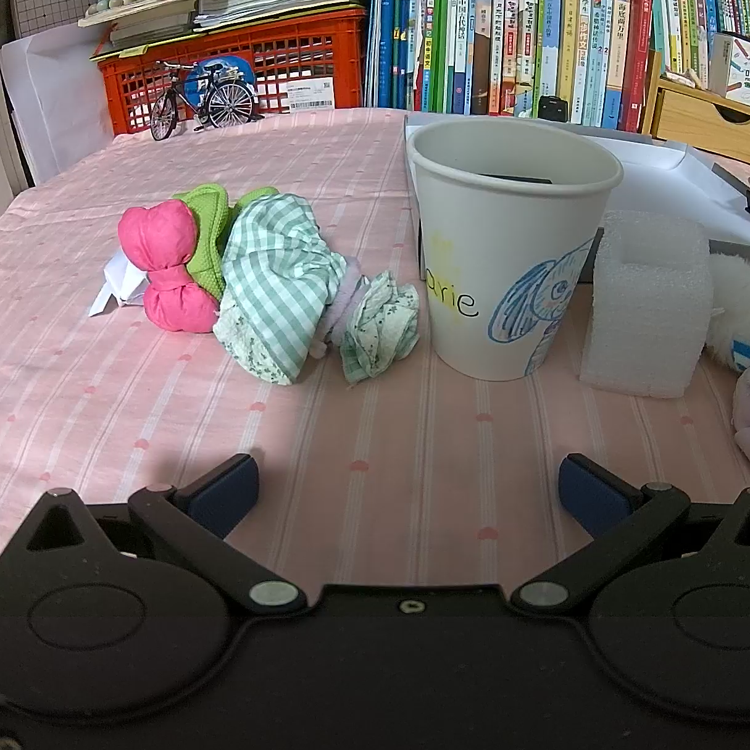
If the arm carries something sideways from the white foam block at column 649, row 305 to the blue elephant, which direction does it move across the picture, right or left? left
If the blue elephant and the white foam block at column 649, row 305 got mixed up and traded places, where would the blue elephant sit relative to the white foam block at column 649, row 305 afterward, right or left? right
